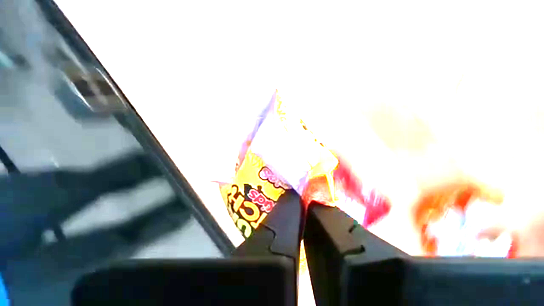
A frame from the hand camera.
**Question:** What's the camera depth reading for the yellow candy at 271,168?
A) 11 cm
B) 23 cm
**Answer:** A

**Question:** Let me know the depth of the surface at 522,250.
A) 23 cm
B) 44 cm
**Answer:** A

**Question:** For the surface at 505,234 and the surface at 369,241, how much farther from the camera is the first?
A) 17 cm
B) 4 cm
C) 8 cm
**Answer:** A

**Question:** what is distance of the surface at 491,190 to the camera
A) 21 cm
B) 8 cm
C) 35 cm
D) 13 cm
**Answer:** A

